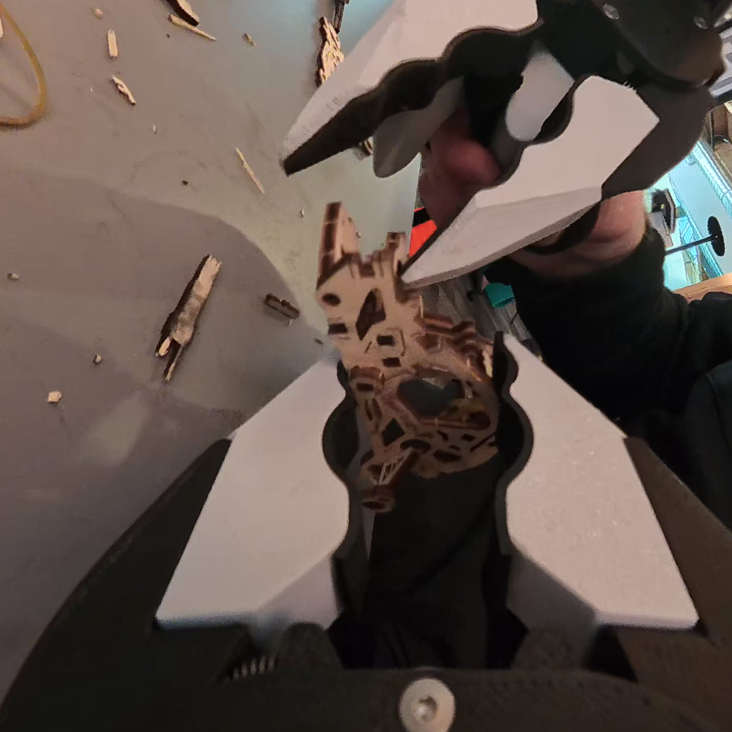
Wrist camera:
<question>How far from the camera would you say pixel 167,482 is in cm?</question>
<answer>The camera is 15.0 cm from pixel 167,482.</answer>
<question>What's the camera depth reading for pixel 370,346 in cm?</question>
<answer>The camera is 11.2 cm from pixel 370,346.</answer>
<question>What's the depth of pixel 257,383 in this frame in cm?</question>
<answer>Looks like 19.5 cm.</answer>
